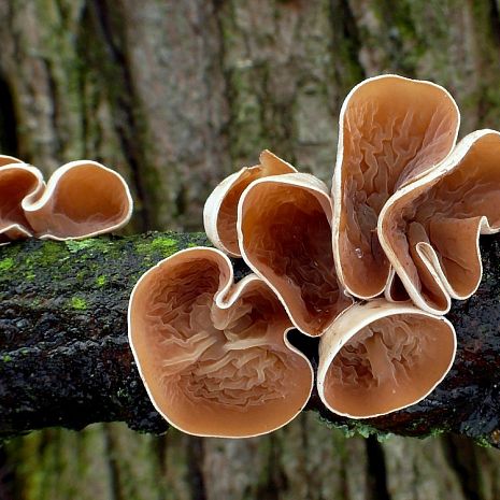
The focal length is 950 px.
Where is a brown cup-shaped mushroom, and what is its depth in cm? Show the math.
Location: (382, 166)
Endpoints: (345, 288), (412, 80)
Apparent span = √((412 - 345)² + (288 - 80)²) = 219 px
Real span ≈ 1.4 cm
Depth = focal length × real span / apparent span = 950 × 1.4 / 219 = 6.1 cm
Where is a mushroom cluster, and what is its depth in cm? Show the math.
Location: (328, 272)
Endpoints: (160, 411), (499, 133)
Apparent span = √((499 - 160)² + (411 - 133)²) = 438 px
Real span ≈ 2.9 cm
Depth = focal length × real span / apparent span = 950 × 2.9 / 438 = 6.3 cm
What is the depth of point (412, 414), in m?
0.066
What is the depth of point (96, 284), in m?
0.068
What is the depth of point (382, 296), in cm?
6.1
